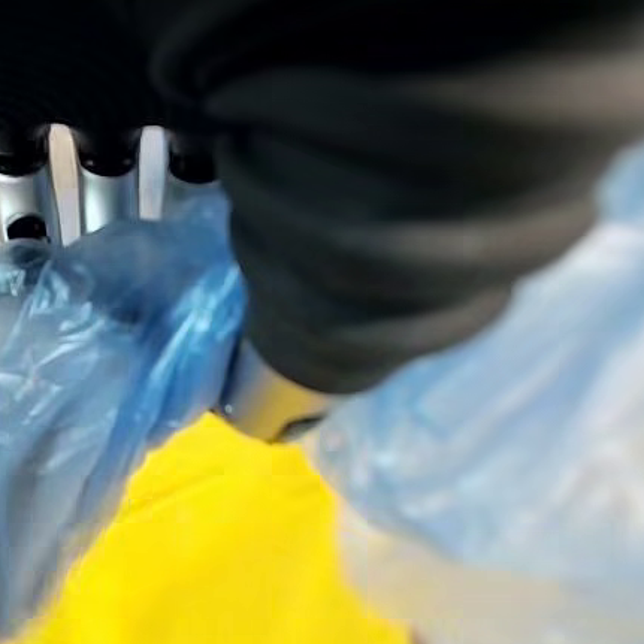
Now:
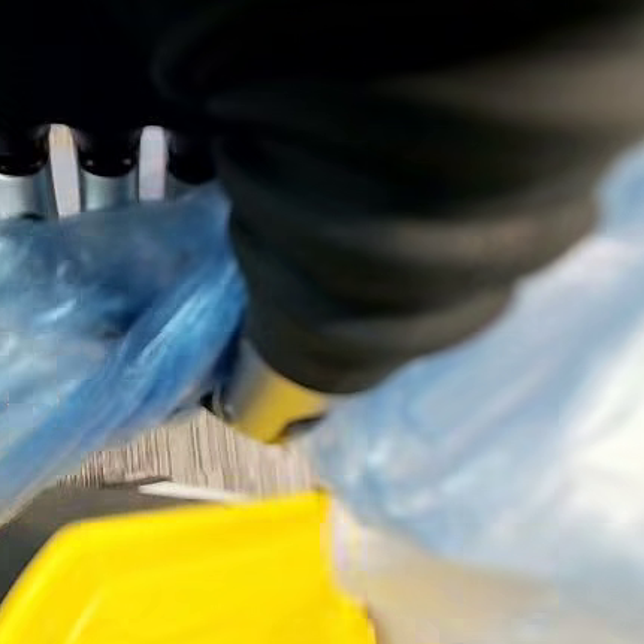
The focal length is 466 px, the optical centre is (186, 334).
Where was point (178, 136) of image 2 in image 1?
on the gripper
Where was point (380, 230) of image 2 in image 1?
on the gripper
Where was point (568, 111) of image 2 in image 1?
on the gripper
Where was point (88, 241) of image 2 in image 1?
moved
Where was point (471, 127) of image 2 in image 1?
on the gripper
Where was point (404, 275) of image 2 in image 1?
on the gripper
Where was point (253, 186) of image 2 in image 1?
on the gripper
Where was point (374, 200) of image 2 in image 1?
on the gripper
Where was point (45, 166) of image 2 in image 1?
on the gripper
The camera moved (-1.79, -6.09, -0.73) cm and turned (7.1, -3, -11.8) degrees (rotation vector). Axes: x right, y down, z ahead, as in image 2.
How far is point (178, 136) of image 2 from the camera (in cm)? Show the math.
In image 1: it moves with the camera, so can't triangulate
Depth by eye: about 10.2 cm
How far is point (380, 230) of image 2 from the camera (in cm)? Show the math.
In image 1: it moves with the camera, so can't triangulate
Depth by eye: about 6.7 cm
